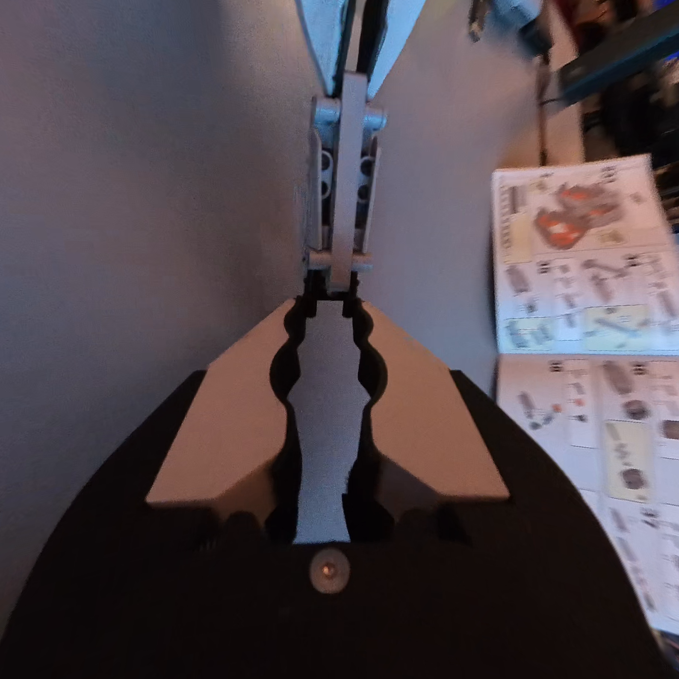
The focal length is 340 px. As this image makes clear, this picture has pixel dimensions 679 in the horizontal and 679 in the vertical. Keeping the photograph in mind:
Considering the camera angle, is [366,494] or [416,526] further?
[366,494]

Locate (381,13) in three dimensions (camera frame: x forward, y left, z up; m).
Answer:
(0.098, -0.012, 0.095)

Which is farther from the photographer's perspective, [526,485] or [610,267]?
[610,267]

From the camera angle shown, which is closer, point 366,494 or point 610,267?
point 366,494

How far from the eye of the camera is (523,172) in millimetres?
332

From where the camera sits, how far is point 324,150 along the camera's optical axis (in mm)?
115

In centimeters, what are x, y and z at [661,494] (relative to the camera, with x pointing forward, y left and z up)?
(24.2, -22.0, -10.6)

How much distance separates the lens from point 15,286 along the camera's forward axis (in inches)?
4.20

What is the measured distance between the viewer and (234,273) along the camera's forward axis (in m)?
0.15

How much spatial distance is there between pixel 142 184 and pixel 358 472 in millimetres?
171

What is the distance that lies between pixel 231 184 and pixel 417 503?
15.1 centimetres

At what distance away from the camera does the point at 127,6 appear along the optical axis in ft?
0.43

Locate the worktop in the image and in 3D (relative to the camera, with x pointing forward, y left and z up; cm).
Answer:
(102,187), at (12.4, 8.7, 5.6)

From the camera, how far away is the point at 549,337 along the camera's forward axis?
28.7 cm

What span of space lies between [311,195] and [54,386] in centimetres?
10.7

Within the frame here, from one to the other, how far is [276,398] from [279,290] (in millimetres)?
95

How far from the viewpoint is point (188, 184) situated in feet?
0.47

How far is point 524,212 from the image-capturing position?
0.32 meters
